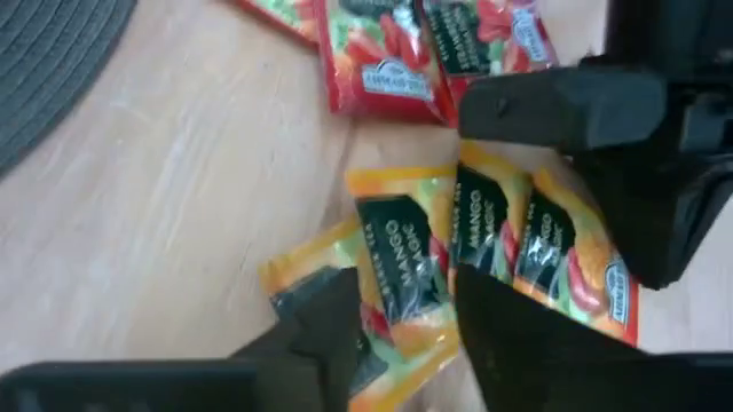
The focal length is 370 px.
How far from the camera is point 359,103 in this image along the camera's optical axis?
0.148 metres

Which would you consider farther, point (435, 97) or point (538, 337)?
point (435, 97)

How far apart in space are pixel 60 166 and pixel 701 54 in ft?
0.715

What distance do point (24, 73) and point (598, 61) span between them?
211 millimetres

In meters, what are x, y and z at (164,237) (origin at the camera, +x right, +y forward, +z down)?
(-0.069, 0.124, 0.009)

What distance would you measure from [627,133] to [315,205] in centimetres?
10.6

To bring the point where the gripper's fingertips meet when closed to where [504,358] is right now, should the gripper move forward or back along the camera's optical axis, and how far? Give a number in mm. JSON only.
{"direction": "back", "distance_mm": 35}

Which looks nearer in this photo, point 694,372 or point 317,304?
point 694,372

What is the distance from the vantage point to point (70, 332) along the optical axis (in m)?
0.111

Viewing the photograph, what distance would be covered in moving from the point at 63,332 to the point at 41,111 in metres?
0.073

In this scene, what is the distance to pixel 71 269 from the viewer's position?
0.115 meters

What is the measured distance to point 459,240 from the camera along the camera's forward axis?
13.9cm

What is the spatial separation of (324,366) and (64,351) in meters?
0.097

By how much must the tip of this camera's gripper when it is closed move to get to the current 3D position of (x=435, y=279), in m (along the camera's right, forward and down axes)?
(0.013, 0.023, 0.006)

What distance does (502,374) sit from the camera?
0.076 metres

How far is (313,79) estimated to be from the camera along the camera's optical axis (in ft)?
0.511

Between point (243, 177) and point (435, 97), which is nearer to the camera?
point (243, 177)

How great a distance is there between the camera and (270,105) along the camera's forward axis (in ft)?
0.484

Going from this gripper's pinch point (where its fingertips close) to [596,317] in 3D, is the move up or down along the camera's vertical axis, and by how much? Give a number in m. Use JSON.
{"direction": "down", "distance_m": 0.026}

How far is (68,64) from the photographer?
12.9cm

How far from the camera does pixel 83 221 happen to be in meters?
0.119

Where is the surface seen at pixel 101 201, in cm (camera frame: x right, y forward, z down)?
(-8.9, 12.2, -0.3)

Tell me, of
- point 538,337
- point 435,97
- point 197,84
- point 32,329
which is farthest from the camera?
point 435,97

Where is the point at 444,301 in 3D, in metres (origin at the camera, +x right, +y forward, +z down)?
(0.027, 0.132, 0.033)

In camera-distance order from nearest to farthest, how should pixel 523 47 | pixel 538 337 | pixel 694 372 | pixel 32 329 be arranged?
pixel 694 372 < pixel 538 337 < pixel 32 329 < pixel 523 47

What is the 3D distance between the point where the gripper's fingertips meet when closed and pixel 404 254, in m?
0.021
